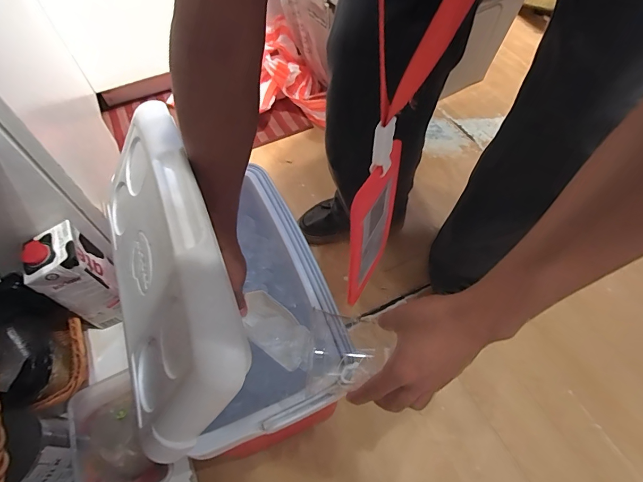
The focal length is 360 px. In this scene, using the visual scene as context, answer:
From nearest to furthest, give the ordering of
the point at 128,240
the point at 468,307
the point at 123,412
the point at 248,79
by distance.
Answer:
the point at 468,307 → the point at 248,79 → the point at 128,240 → the point at 123,412

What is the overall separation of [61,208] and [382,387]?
49.2cm

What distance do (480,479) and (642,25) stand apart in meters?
0.658

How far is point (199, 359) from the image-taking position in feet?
0.901

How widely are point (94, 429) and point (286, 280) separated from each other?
1.139ft

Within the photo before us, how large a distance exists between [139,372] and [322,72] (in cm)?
94.2

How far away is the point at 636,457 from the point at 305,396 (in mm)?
628

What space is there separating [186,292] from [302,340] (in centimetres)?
20.2

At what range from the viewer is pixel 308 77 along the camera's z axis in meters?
1.094

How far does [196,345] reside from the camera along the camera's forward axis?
27.7 centimetres

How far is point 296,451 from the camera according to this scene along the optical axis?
2.091 feet

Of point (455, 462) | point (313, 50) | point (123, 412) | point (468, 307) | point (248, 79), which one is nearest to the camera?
point (468, 307)

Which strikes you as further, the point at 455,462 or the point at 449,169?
the point at 449,169

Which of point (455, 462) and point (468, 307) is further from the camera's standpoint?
point (455, 462)

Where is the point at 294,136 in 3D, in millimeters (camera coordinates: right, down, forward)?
(-80, -313, 1077)

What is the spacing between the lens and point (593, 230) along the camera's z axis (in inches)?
8.97

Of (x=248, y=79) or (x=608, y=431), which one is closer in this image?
(x=248, y=79)

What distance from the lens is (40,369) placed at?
53.7 cm

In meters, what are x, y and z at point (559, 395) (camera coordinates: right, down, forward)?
(0.444, 0.289, 0.673)

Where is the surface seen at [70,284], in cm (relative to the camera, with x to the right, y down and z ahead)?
(-36.4, 6.4, 52.5)

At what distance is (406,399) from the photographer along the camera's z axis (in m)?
0.340

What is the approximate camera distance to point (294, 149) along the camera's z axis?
1.041 m

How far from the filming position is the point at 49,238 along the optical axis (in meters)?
0.506
